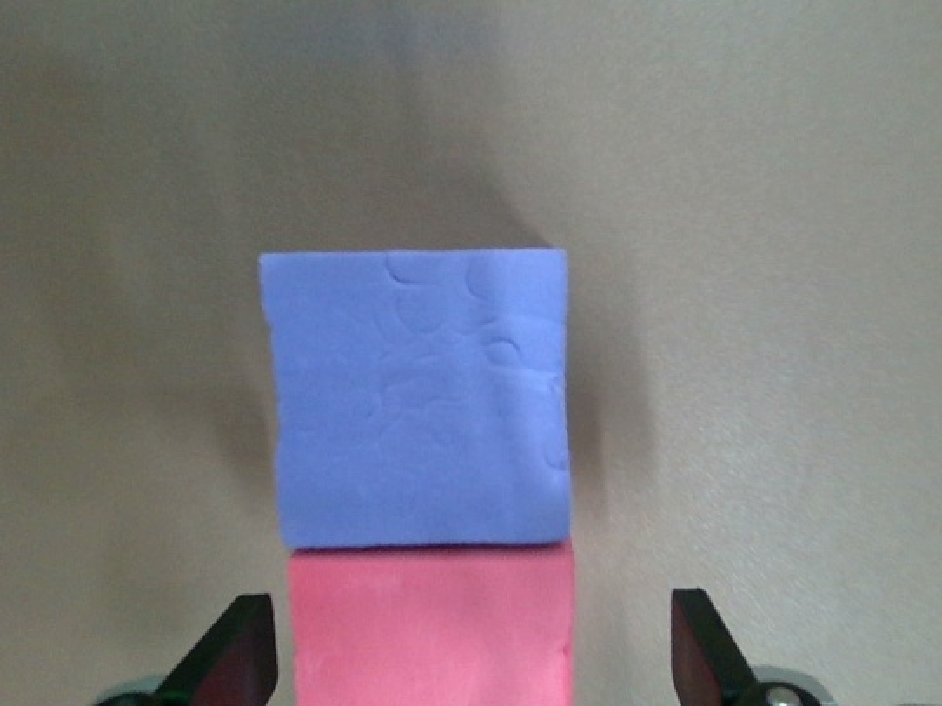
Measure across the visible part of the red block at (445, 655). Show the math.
Actual size ≈ 5.7 cm
Endpoints: (296, 655), (572, 655)
Apparent size = 572 - 296 = 276 px
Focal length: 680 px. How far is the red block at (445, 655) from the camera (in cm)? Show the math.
Depth = focal length × actual size / apparent size = 680 × 5.7 / 276 = 14.0 cm
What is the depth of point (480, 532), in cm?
13.5
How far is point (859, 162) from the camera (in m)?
0.180
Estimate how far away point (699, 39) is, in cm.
17.7
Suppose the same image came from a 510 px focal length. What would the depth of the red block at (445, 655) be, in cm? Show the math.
Depth = focal length × actual size / apparent size = 510 × 5.7 / 276 = 10.5 cm
